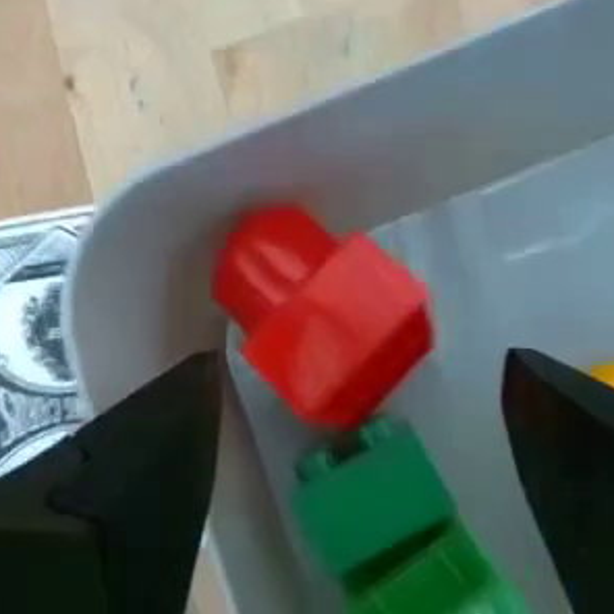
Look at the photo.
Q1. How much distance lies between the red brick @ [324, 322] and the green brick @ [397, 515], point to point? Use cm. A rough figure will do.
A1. approx 5 cm

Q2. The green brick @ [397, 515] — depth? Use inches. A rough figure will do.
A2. Roughly 5 in.

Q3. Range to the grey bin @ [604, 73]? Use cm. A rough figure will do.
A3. The grey bin @ [604, 73] sits about 14 cm away.

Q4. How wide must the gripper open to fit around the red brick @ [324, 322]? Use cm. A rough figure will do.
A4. 3 cm wide.

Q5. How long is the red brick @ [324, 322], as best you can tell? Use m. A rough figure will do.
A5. It's about 0.04 m long.

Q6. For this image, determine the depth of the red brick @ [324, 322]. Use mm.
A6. Approximately 118 mm.

